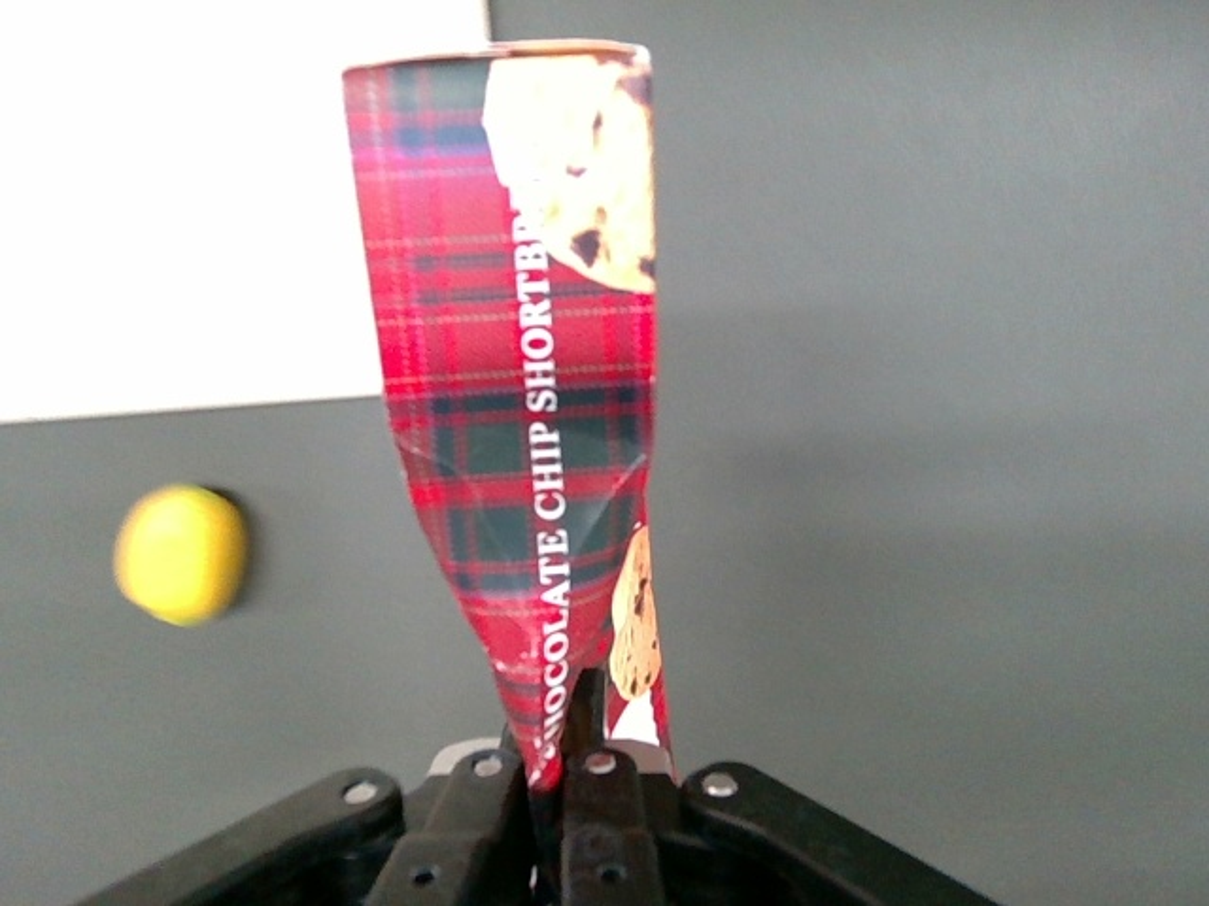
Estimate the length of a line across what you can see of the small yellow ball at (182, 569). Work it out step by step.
True size ≈ 8.7 cm
Edges: (176, 625), (192, 484)
Size in pixels = √((192 - 176)² + (625 - 484)²) = 142 px
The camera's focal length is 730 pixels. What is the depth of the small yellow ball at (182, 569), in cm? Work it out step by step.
Distance from the camera = focal length · true size / size in pixels = 730 · 8.7 / 142 = 44.7 cm
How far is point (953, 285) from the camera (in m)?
0.418
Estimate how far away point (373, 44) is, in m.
0.378
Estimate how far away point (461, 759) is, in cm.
11.9
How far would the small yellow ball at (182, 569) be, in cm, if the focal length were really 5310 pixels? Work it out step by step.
Distance from the camera = focal length · true size / size in pixels = 5310 · 8.7 / 142 = 325.3 cm
